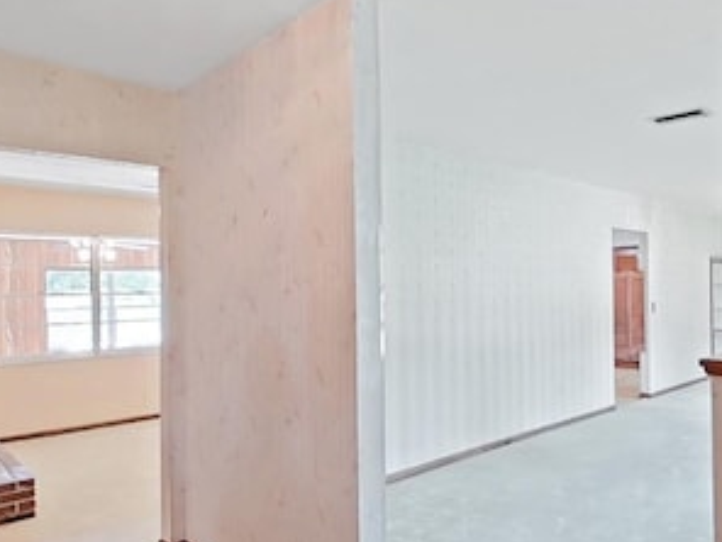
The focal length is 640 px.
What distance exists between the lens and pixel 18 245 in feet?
20.0

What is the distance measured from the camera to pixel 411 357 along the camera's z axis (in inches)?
172

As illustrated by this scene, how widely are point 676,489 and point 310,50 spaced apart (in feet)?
11.1

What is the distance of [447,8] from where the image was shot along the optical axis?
2336 mm

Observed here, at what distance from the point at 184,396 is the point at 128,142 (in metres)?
1.26

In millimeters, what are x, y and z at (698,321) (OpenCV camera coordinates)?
(4361, 647, 7564)

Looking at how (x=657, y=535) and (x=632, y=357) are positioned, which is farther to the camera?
(x=632, y=357)

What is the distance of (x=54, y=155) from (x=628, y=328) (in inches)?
339

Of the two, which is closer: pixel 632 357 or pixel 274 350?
pixel 274 350

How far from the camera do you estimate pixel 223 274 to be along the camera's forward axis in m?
2.99

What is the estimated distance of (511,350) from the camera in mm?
5125

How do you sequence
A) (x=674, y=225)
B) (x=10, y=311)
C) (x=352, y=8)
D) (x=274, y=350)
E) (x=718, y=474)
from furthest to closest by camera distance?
(x=674, y=225)
(x=10, y=311)
(x=274, y=350)
(x=352, y=8)
(x=718, y=474)

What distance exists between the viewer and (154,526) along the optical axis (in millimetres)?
3677

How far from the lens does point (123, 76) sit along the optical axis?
3.18 metres

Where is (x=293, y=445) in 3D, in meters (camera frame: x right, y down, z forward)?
(-0.23, 0.66, 2.45)

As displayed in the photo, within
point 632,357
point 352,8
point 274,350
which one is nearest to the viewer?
point 352,8

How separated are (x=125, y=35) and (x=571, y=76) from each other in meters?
1.96

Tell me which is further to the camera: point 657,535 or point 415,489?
point 415,489

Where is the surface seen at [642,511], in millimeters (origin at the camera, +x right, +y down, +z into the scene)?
(1644, 1392, 3438)

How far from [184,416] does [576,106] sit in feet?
8.75

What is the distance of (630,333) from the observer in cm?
937

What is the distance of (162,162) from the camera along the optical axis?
3.35m

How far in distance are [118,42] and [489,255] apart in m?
3.09
